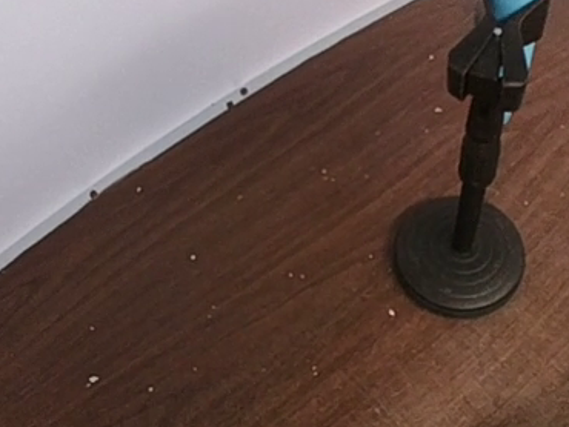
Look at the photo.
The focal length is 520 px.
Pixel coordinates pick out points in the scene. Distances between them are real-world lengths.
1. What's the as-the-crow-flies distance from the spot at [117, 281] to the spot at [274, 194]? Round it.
Measured point to point, the spot at [117, 281] and the spot at [274, 194] are 17 cm apart.
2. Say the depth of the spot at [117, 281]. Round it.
The camera sees the spot at [117, 281] at a depth of 45 cm.
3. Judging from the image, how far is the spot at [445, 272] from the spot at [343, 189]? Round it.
Between the spot at [445, 272] and the spot at [343, 189], the distance is 13 cm.
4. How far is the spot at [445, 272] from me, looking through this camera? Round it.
The estimated depth of the spot at [445, 272] from the camera is 38 cm.
